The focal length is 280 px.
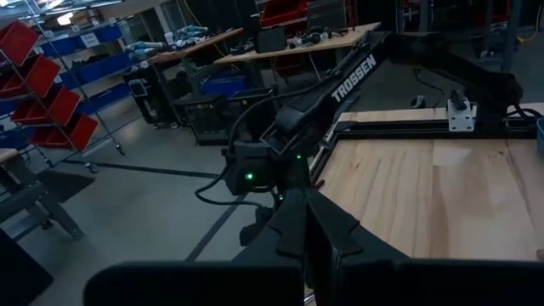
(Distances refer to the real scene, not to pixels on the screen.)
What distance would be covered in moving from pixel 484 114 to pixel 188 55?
3.45m

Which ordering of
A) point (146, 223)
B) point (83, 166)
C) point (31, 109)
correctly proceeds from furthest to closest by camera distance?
1. point (83, 166)
2. point (31, 109)
3. point (146, 223)

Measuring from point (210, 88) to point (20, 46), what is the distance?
6.106 ft

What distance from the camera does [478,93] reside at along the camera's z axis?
58.5cm

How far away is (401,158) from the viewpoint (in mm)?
663

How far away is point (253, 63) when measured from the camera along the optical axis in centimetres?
338.6

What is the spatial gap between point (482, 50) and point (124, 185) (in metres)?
4.08

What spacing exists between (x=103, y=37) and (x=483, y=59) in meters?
5.88

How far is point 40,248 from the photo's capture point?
2.24 meters

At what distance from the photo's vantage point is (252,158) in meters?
0.40

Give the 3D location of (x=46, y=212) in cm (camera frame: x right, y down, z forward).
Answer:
(-182.5, 45.4, 218.0)

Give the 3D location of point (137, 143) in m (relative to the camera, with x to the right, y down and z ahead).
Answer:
(-1.921, -0.173, 3.852)

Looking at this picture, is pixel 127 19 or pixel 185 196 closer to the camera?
pixel 185 196

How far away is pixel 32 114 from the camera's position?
3096 mm

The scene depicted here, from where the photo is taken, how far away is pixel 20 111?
3181 mm

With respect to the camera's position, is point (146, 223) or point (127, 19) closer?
point (146, 223)

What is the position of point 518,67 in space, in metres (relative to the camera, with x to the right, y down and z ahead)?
(2.436, -0.874, 2.703)

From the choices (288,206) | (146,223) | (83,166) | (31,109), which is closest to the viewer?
(288,206)

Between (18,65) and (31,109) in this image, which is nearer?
(18,65)

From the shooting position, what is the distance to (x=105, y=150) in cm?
391.1

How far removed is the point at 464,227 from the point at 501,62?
10.201 feet

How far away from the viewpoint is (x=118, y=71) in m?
5.08

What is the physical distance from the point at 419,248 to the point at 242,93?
2480 millimetres
